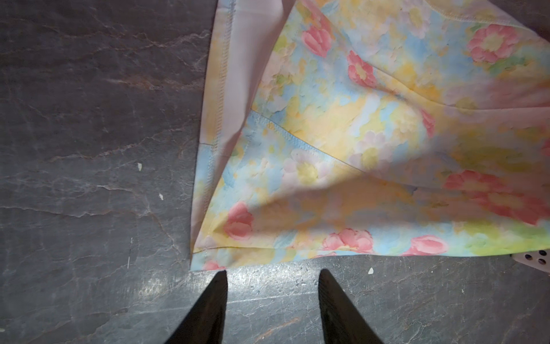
The distance of the surface at 145,241 from the surface at 210,126 is about 11 centimetres.
The depth offset of the surface at 434,190 relative to the surface at 210,126 is 4 centimetres.
The camera is separated from the surface at 306,183 by 19 centimetres.
In this image, the depth of the surface at 145,241 is roughly 17 centimetres.
A string stretched from the surface at 434,190 to the surface at 410,17 would measure 19 centimetres.
Ranking the surface at 410,17 and the surface at 108,35 by depth, the farther comes out as the surface at 410,17.
Along the camera's viewing axis, the surface at 93,65 is 15 centimetres out.
